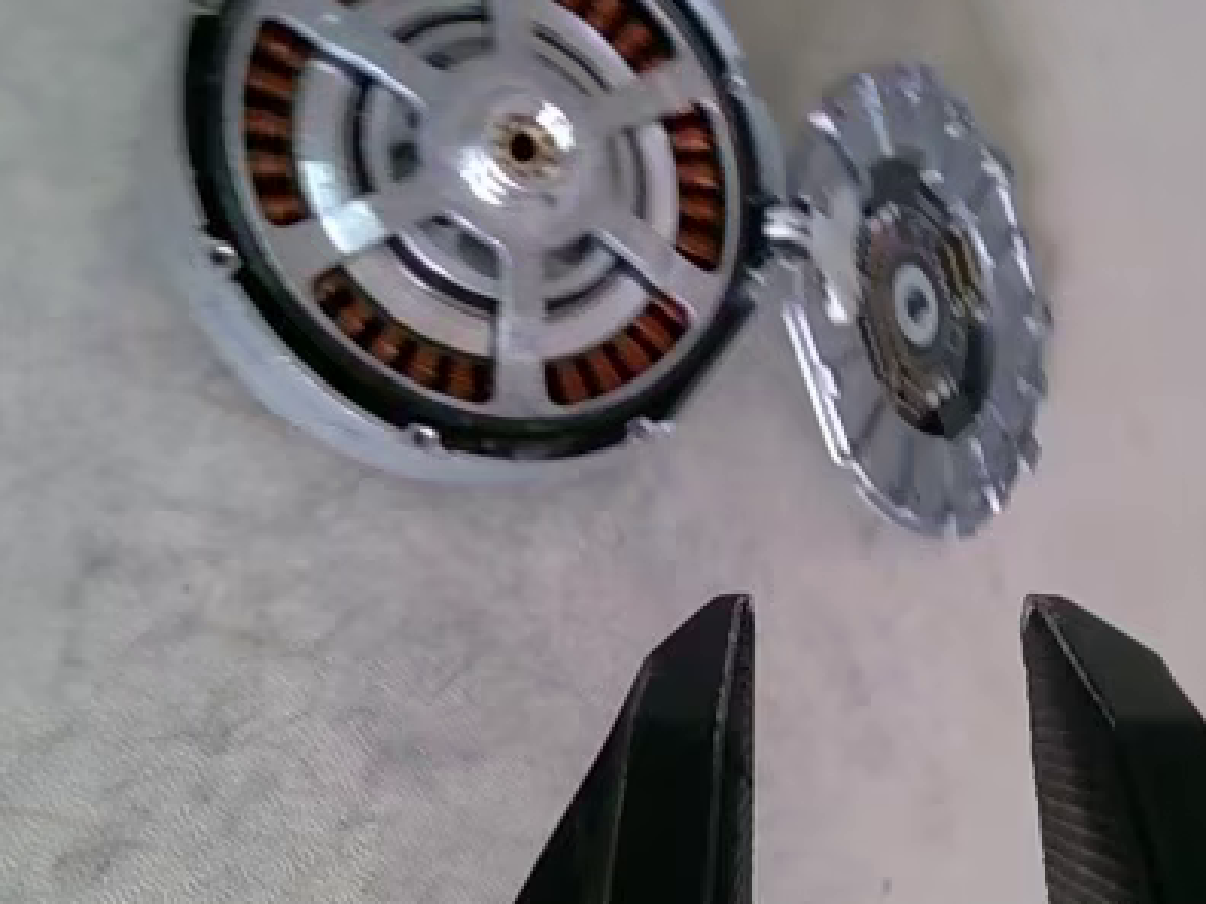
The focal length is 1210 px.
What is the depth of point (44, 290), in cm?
16.0
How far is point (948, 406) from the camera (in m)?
0.239
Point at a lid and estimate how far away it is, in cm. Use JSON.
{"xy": [912, 308], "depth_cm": 23.2}
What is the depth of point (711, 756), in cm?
7.8
